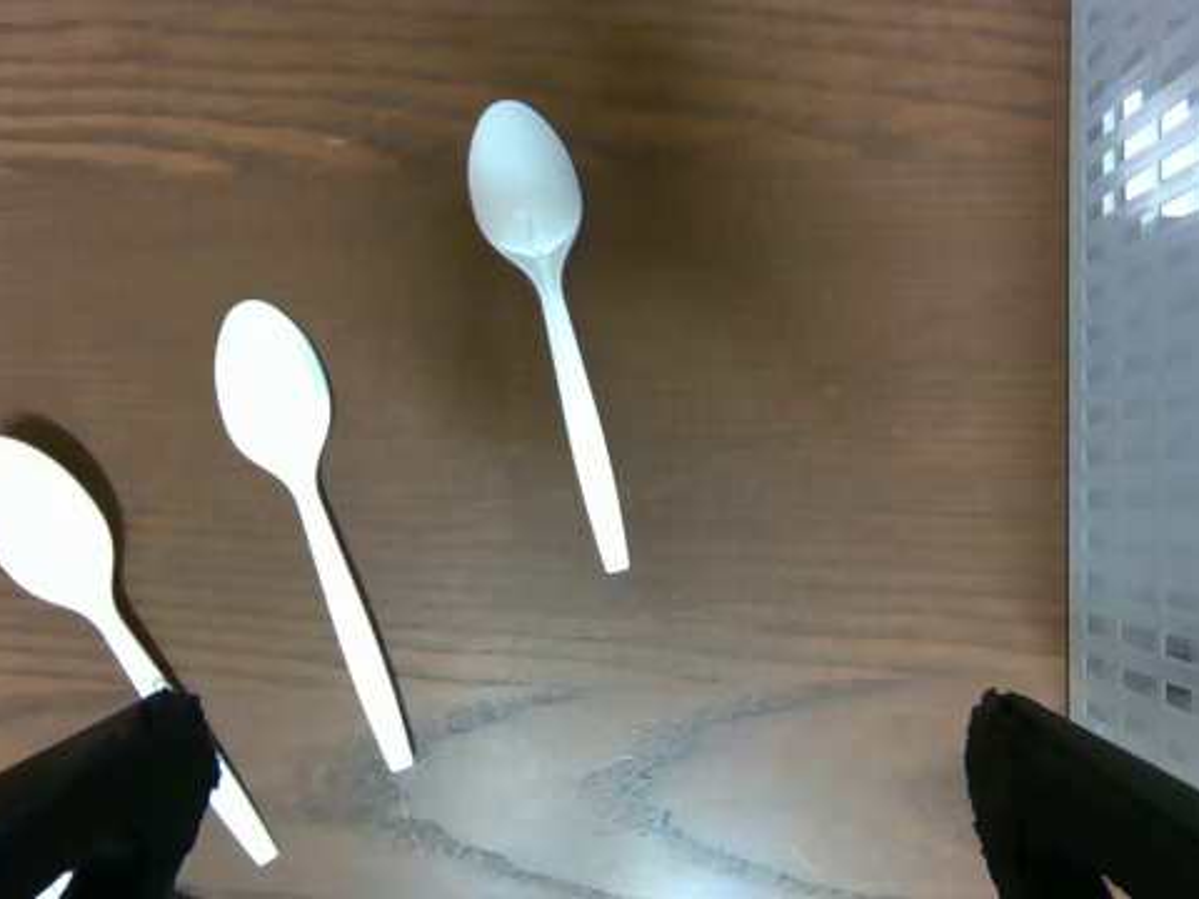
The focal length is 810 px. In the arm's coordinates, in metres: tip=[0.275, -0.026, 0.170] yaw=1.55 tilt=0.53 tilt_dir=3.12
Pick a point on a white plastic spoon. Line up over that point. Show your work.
White plastic spoon: pixel (36, 513)
Spot straight below the gripper: (572, 593)
Error right in the picture ≈ -0.181 m
Error up in the picture ≈ 0.025 m
Picture right, in the arm's axes = (cos(yaw), sin(yaw)) = (cos(1.55), sin(1.55)) = (0.021, 1.000)
Picture up, in the arm's axes = (-sin(yaw), cos(yaw)) = (-1.000, 0.021)
Move = error right · picture right + error up · picture up = -0.181 · (0.021, 1.000) + 0.025 · (-1.000, 0.021) = (-0.029, -0.180) m
Target = tip + move = (0.275, -0.026) + (-0.029, -0.180) = (0.246, -0.206) m
Distance to move = √((-0.029)² + (-0.180)²) = 0.182 m
Lined up already (within 0.02 m)? 0.182 ≥ 0.02, so no
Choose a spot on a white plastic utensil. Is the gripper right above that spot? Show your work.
White plastic utensil: pixel (518, 163)
Spot straight below the gripper: (572, 593)
Error right in the picture ≈ -0.021 m
Error up in the picture ≈ 0.149 m
Picture right, in the arm's axes = (cos(yaw), sin(yaw)) = (cos(1.55), sin(1.55)) = (0.021, 1.000)
Picture up, in the arm's axes = (-sin(yaw), cos(yaw)) = (-1.000, 0.021)
Move = error right · picture right + error up · picture up = -0.021 · (0.021, 1.000) + 0.149 · (-1.000, 0.021) = (-0.149, -0.018) m
Target = tip + move = (0.275, -0.026) + (-0.149, -0.018) = (0.126, -0.044) m
Distance to move = √((-0.149)² + (-0.018)²) = 0.150 m
Lined up (within 0.02 m)? 0.150 ≥ 0.02, so no
